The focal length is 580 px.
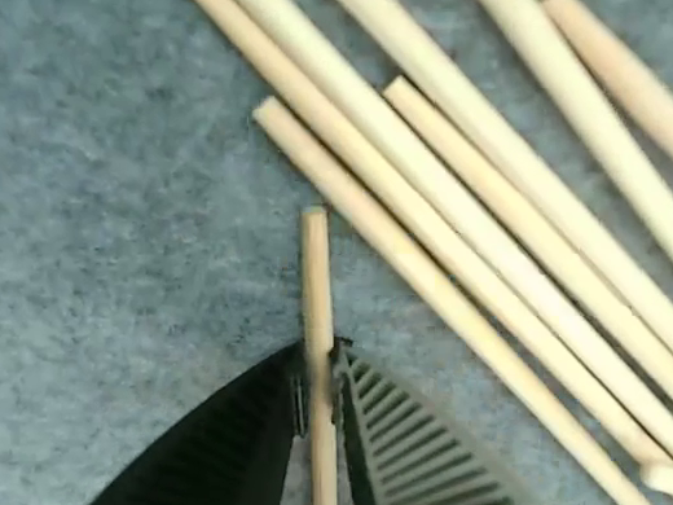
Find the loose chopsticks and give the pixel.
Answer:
(498, 183)

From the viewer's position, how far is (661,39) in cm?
8.6

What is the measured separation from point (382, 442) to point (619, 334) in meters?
0.048

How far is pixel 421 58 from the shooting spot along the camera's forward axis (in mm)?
86

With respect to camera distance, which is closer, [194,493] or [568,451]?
[194,493]

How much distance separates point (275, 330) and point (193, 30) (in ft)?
0.182

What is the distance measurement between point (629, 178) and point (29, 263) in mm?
105

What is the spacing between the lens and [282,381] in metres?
0.109

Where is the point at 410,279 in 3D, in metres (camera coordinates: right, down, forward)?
(0.013, 0.005, 0.103)

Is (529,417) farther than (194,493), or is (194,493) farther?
(529,417)

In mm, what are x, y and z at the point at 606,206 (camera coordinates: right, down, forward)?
(45, -8, 99)

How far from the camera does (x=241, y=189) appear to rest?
100 millimetres

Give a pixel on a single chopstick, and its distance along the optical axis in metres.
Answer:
(315,275), 0.105 metres

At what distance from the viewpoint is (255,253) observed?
106 mm

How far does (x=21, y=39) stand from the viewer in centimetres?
9.0

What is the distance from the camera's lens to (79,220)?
10.4 centimetres

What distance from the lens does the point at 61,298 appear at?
0.367 feet

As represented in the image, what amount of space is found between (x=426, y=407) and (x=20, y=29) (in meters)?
0.088
